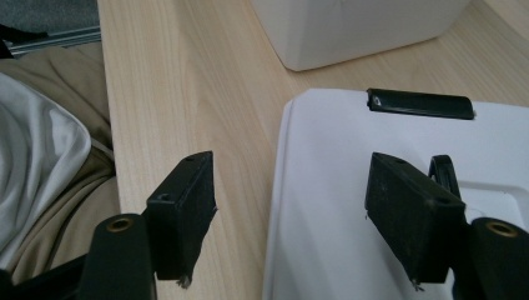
<question>Estimate the actual length of the black clip. (Unit: cm) Format: JSON</question>
<answer>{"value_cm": 6.7}</answer>
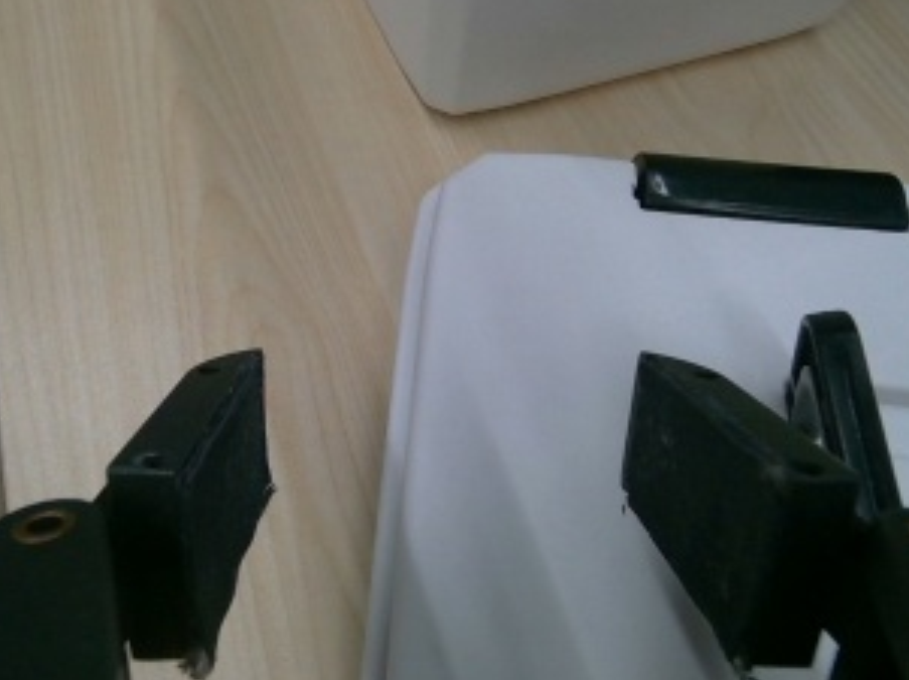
<question>Estimate the actual length of the black latch. (Unit: cm) Format: JSON</question>
<answer>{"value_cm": 6.7}</answer>
